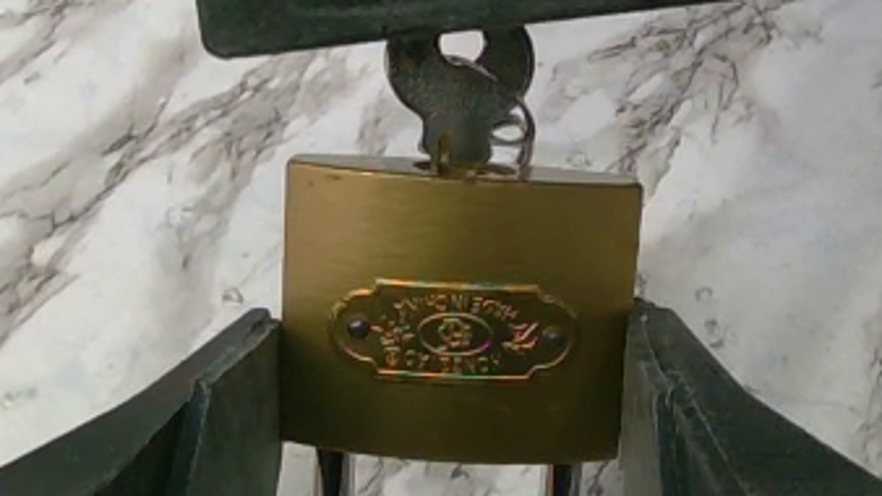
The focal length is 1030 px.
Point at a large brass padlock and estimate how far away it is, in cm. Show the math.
Position in the image: (460, 298)
Endpoints: (282, 301), (626, 323)
Size in the image = sqrt((626 - 282)**2 + (323 - 301)**2) = 345 px
True size ~ 4.6 cm
Distance = focal length * true size / size in the image = 1030 * 4.6 / 345 = 13.7 cm
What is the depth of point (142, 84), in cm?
42.9
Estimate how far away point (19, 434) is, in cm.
34.2
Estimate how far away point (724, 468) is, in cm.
8.7
